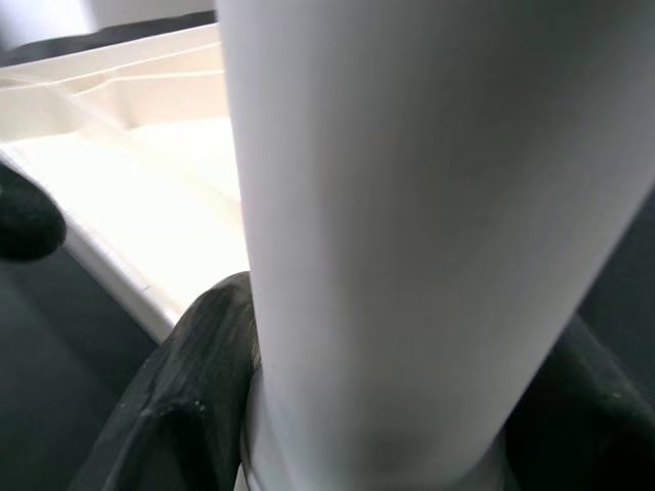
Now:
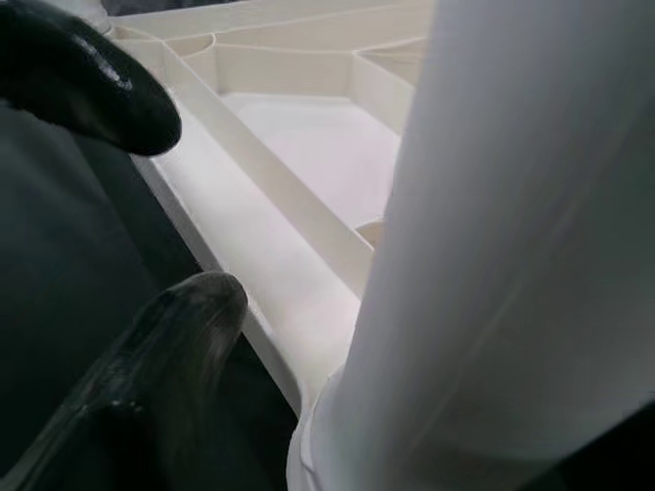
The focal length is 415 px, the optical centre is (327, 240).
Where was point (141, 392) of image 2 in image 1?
on the gripper
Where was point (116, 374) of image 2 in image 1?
on the gripper
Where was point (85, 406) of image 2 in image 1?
on the gripper
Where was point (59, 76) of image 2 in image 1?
out of view
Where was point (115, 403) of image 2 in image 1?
on the gripper
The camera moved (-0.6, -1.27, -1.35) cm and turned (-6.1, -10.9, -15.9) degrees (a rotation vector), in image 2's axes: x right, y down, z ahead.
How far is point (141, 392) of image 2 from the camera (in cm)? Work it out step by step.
Same point in image 1: it moves with the camera, so can't triangulate
Depth ≈ 5.9 cm
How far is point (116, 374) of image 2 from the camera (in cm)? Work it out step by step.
Same point in image 1: it moves with the camera, so can't triangulate
Depth ≈ 6.0 cm
